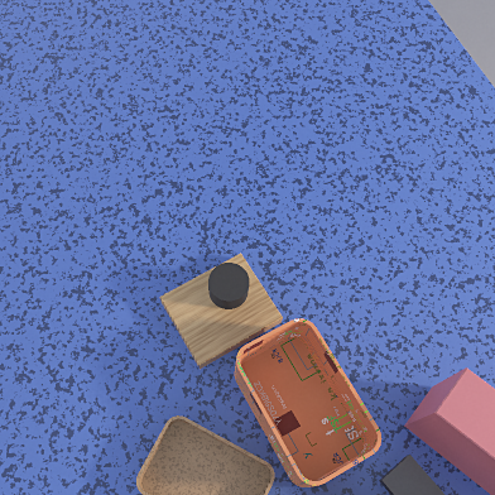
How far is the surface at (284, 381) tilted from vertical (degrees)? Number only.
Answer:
90
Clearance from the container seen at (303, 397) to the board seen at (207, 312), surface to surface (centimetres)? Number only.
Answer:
1
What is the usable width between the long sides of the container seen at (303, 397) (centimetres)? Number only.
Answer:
6
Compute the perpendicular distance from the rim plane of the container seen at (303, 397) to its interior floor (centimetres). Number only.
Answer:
4
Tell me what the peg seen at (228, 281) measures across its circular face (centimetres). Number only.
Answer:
3
